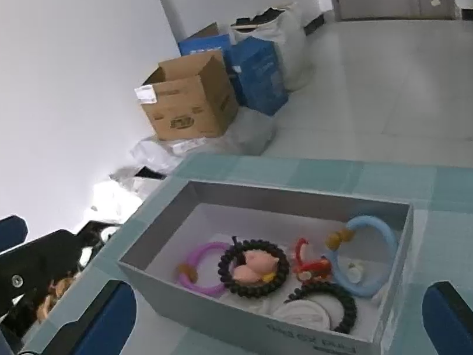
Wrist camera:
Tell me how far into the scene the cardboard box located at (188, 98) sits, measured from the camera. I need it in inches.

Somewhere near 41.3 in.

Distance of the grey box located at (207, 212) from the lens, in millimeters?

The camera is 308 mm from the grey box located at (207, 212).

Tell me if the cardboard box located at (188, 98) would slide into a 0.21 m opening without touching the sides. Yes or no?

No.

